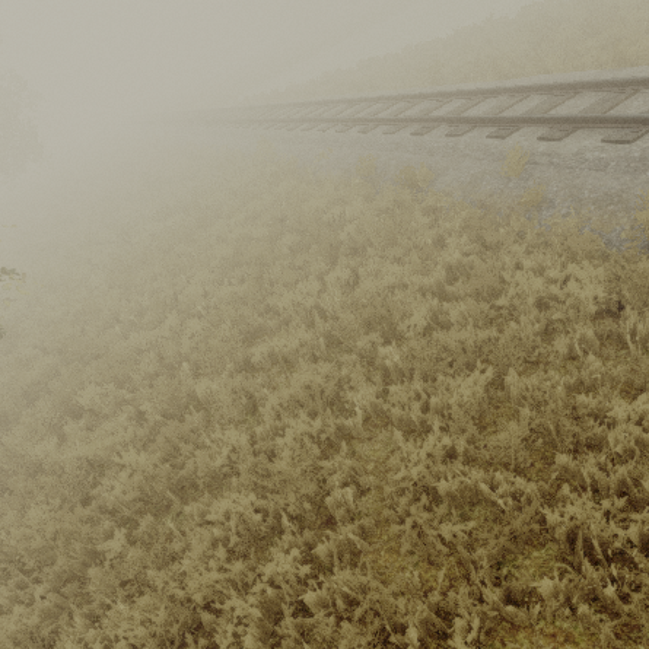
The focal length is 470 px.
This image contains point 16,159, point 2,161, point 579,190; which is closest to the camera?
point 579,190

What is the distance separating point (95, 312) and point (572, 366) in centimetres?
981

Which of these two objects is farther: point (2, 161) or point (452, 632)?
point (2, 161)

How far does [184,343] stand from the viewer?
7.66 metres

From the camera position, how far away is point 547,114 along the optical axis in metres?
8.59

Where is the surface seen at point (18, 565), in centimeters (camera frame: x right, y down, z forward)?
(-341, 270, 510)

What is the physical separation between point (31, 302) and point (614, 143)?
14619 mm

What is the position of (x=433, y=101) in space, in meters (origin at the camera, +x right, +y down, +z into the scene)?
(3.02, -6.05, 13.20)

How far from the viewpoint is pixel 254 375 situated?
7043mm

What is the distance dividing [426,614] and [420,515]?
705 millimetres

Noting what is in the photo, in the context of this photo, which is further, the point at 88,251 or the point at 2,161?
the point at 2,161

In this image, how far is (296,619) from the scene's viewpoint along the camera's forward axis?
3.61 meters

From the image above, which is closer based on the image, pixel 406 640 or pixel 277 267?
pixel 406 640

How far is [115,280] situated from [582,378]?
400 inches

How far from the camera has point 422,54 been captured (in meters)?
22.0

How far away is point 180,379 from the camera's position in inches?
285

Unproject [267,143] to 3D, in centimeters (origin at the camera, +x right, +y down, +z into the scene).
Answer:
(-178, -567, 1531)

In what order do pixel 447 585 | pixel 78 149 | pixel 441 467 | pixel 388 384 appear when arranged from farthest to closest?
pixel 78 149, pixel 388 384, pixel 441 467, pixel 447 585

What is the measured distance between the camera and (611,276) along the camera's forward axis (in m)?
5.20

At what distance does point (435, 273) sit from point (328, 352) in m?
1.91

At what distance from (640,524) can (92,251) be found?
1496cm

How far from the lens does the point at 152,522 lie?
5229 mm

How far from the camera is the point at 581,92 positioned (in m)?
9.38
